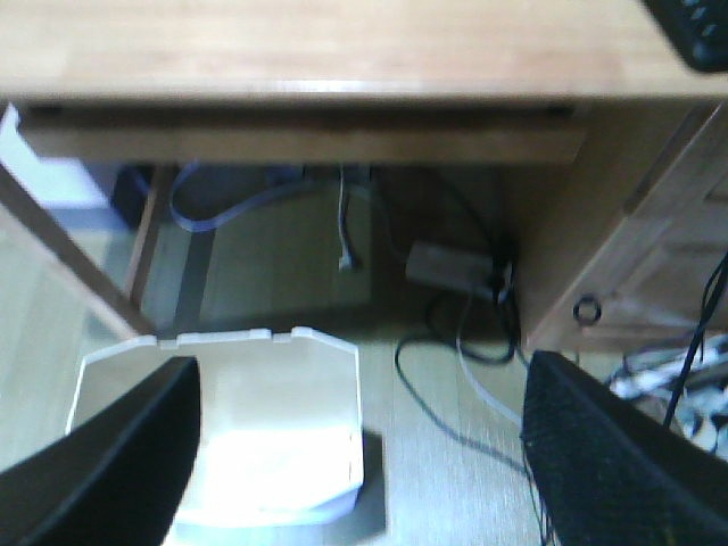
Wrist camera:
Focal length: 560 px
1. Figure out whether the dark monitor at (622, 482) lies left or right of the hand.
Right
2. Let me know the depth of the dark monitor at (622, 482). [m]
About 0.081 m
